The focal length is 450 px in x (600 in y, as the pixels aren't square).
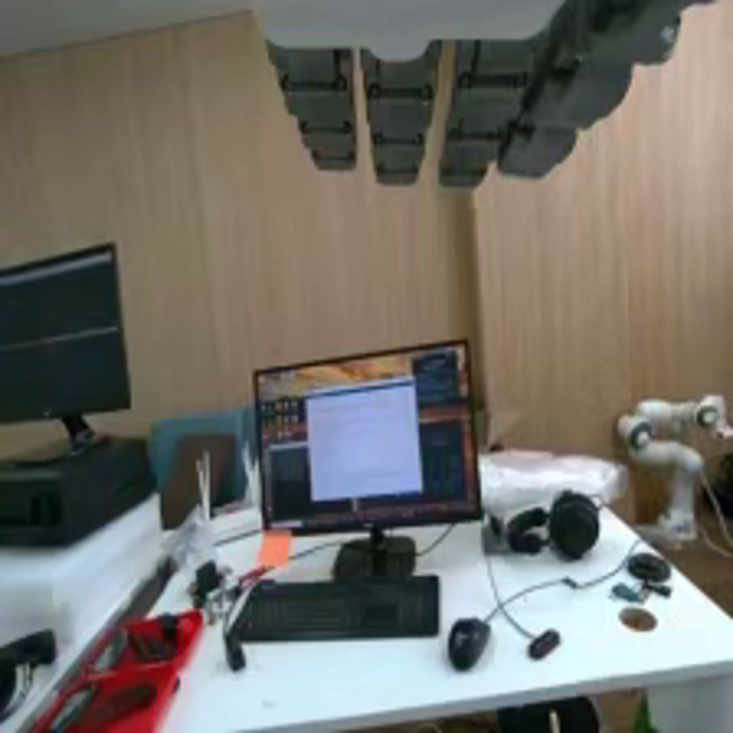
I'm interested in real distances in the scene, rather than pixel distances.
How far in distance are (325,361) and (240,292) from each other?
181.4 cm

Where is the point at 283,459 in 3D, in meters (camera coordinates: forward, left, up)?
(1.118, 0.219, -0.178)

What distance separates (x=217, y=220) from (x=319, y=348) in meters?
0.853

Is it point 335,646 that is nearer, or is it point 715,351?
point 335,646

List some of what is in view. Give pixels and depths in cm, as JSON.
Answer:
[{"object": "keyboard", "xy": [335, 607], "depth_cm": 95.2}, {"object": "monitor", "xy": [368, 440], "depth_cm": 108.5}]

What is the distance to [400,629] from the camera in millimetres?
867

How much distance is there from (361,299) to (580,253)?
126.6 centimetres

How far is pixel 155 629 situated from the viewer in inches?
37.41

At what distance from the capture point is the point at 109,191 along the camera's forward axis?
2.741 meters

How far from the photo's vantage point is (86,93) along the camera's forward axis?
2716mm

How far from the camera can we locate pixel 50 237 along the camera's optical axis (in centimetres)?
276.1

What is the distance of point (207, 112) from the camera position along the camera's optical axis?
2703 mm

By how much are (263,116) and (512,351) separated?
5.924ft

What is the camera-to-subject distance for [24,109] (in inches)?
107.23

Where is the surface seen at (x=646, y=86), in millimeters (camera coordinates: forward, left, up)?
(2484, -1538, 1173)

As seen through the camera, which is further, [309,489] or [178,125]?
[178,125]

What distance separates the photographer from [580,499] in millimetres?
1023

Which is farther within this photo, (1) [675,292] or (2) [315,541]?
(1) [675,292]
